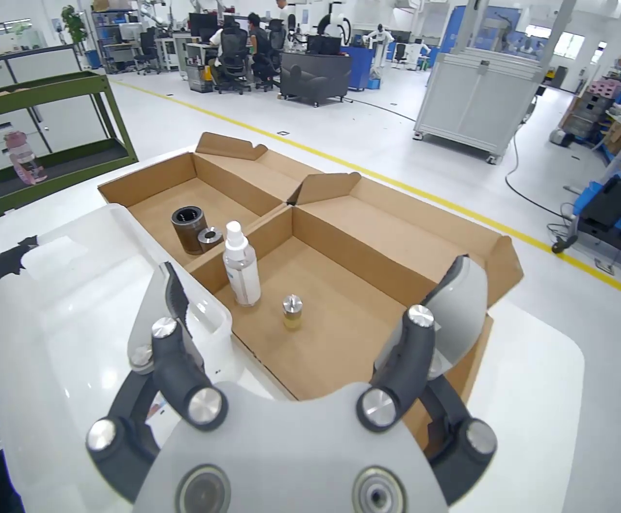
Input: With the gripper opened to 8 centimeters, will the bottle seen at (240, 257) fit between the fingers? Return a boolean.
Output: true
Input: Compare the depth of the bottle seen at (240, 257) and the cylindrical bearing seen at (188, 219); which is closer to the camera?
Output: the bottle
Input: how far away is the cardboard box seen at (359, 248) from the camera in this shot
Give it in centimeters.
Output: 35.7 centimeters
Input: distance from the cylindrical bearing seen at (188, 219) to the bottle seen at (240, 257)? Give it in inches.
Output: 7.3 inches
